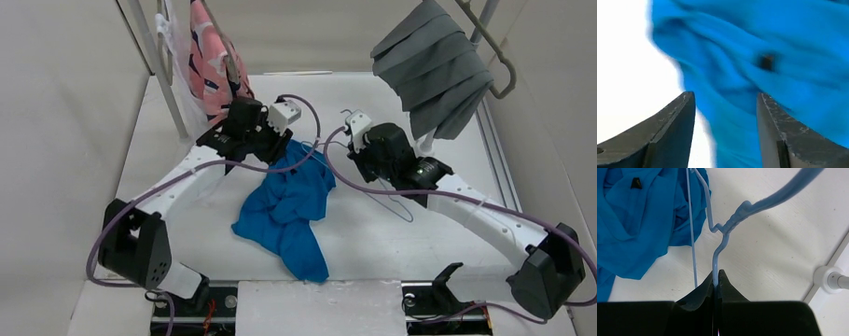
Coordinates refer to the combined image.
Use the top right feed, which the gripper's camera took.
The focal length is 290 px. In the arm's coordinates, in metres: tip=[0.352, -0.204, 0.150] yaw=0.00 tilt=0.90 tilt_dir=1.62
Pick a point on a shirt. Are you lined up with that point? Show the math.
Shirt: at (791, 63)
Where the gripper would land if lowered vertically: (736, 86)
Error right in the image ≈ 0.049 m
Error up in the image ≈ 0.020 m
Image right, in the arm's axes = (cos(yaw), sin(yaw)) = (cos(0.00), sin(0.00)) = (1.000, 0.000)
Image up, in the arm's axes = (-sin(yaw), cos(yaw)) = (0.000, 1.000)
Move = error right * image right + error up * image up = 0.049 * (1.000, 0.000) + 0.020 * (0.000, 1.000) = (0.049, 0.020) m
Goal = tip + move = (0.352, -0.204) + (0.049, 0.020) = (0.401, -0.184) m
Distance to move = sqrt(0.049^2 + 0.020^2) = 0.053 m
Lined up (within 0.02 m)? 0.053 >= 0.02, so no
